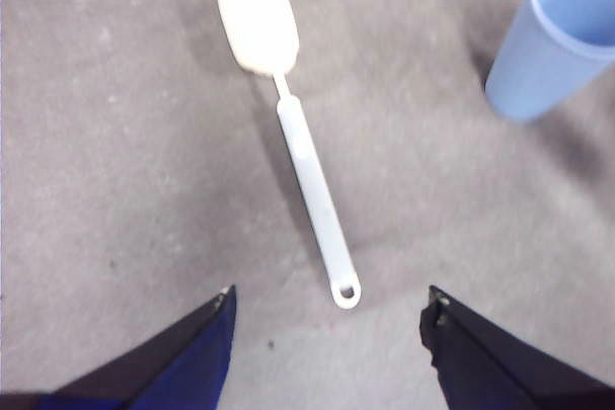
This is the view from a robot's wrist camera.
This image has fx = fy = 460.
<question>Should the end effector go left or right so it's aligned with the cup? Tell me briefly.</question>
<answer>Right, that's it.</answer>
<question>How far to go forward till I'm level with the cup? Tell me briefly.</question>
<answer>Looks like 10.3 in.</answer>
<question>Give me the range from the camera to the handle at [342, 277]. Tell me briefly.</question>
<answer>It's 12.9 in away.</answer>
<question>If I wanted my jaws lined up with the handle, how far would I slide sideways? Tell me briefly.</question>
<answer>It comes to 0.3 in right.</answer>
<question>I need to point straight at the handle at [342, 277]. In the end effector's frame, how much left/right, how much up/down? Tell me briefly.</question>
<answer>Shift 0.3 in right and 3.5 in down.</answer>
